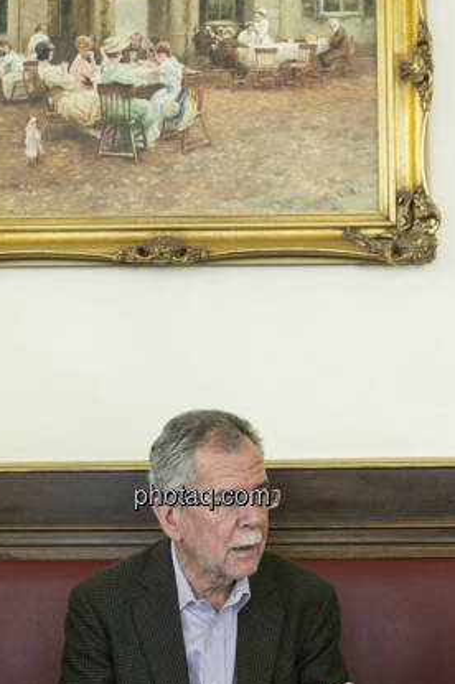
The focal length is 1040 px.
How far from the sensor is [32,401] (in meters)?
2.70

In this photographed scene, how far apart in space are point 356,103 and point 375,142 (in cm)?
12

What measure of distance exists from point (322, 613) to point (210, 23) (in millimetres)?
1547

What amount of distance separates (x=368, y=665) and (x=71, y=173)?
145cm

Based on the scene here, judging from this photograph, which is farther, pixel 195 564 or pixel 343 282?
pixel 343 282

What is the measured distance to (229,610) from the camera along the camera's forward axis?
2.19 meters

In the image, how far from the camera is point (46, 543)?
2613 millimetres

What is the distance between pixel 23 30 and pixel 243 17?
1.93 feet

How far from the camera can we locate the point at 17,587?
2414 millimetres

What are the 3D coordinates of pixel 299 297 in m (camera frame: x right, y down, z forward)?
(0.19, -0.12, 2.71)

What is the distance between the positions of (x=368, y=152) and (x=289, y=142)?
0.68ft

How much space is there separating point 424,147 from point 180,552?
1237mm

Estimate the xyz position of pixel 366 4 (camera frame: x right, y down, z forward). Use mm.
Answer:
(367, -891, 2760)

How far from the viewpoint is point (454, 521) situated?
258 centimetres

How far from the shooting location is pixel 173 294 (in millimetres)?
2723

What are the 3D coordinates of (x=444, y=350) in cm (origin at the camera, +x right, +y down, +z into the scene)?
(56, 2, 269)

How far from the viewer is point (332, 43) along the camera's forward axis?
2.75 m

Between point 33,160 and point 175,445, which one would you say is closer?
point 175,445

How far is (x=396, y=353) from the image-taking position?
269 cm

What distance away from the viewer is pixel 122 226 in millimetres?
2699

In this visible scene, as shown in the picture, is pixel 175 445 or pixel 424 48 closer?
pixel 175 445
